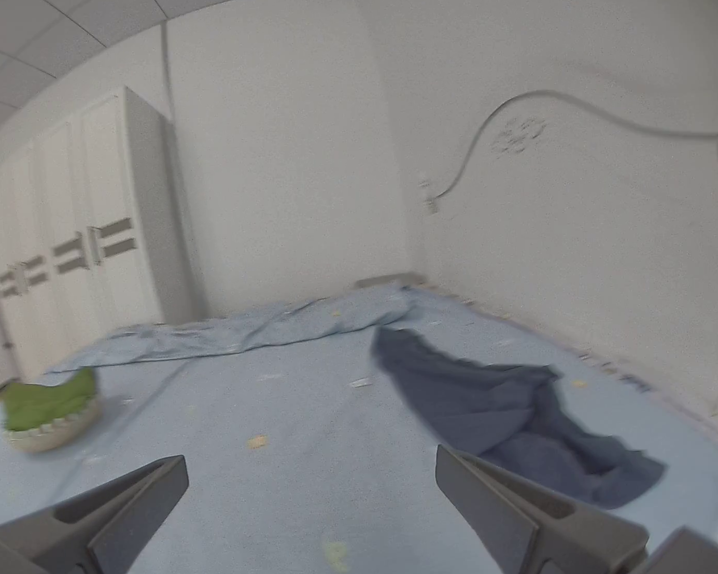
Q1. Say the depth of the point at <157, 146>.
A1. 143.4 centimetres

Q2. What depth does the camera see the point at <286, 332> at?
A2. 85.9 centimetres

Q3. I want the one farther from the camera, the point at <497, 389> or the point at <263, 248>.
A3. the point at <263, 248>

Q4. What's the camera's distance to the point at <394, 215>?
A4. 194.0 centimetres

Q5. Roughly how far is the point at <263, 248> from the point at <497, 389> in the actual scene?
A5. 170.5 centimetres

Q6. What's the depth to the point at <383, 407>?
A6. 45.9 centimetres

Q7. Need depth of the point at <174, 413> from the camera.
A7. 44.6 centimetres

